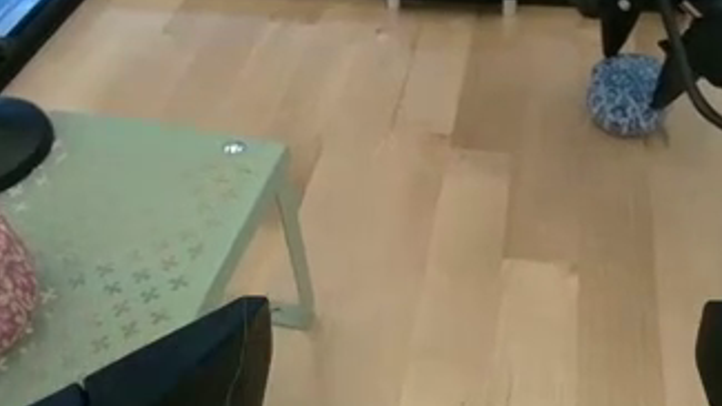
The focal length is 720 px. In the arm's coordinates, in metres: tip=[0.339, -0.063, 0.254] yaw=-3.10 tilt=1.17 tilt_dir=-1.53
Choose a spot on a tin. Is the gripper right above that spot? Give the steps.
Tin: at (625, 94)
Spot straight below the gripper: below the image
Error right in the image: about 0.142 m
Error up in the image: about 0.367 m
Image right, in the arm's axes = (cos(yaw), sin(yaw)) = (cos(-3.10), sin(-3.10)) = (-0.999, -0.042)
Image up, in the arm's axes = (-sin(yaw), cos(yaw)) = (0.042, -0.999)
Move = error right * image right + error up * image up = 0.142 * (-0.999, -0.042) + 0.367 * (0.042, -0.999) = (-0.126, -0.373) m
Goal = tip + move = (0.339, -0.063) + (-0.126, -0.373) = (0.213, -0.436) m
Distance to move = sqrt((-0.126)^2 + (-0.373)^2) = 0.394 m
Lined up (within 0.02 m)? 0.394 >= 0.02, so no
